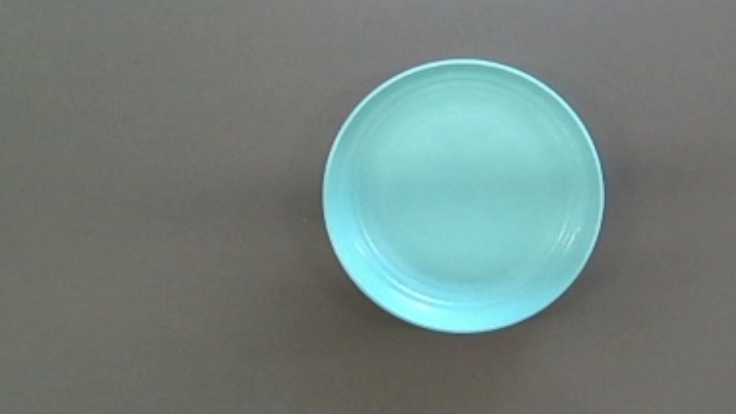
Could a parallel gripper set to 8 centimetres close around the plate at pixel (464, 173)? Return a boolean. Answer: false
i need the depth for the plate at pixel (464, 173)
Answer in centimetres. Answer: 55.2
